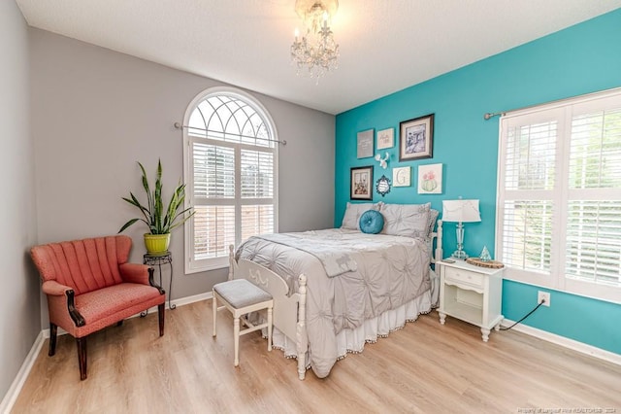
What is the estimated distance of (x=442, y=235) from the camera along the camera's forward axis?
3.10 metres

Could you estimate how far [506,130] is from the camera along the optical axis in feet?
8.37

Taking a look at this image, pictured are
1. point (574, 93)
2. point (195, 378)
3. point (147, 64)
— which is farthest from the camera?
point (147, 64)

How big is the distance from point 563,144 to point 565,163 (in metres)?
0.17

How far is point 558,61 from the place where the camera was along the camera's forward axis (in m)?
2.26

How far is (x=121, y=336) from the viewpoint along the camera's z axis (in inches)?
91.7

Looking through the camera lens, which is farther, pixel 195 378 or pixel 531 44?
pixel 531 44

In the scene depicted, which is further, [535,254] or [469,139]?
[469,139]

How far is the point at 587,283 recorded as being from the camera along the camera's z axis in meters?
2.10

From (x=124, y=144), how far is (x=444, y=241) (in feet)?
12.4

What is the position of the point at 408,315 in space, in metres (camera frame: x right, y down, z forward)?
(1.03, 1.14, 2.66)

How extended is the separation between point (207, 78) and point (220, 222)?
1.82 metres

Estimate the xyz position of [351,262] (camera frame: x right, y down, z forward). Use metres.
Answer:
(0.35, 0.47, 2.13)

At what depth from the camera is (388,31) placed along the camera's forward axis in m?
2.25

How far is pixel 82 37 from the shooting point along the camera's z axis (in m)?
2.40

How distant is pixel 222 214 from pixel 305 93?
2.04m

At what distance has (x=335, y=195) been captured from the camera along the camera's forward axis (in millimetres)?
4652

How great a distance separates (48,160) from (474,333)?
14.2 ft

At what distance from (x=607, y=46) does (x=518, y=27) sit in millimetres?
656

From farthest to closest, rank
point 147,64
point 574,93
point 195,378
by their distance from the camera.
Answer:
point 147,64 → point 574,93 → point 195,378

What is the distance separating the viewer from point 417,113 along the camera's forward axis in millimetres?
3334

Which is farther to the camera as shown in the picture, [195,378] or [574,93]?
[574,93]

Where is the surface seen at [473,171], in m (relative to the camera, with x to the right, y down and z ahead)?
(1.81, -0.39, 2.82)
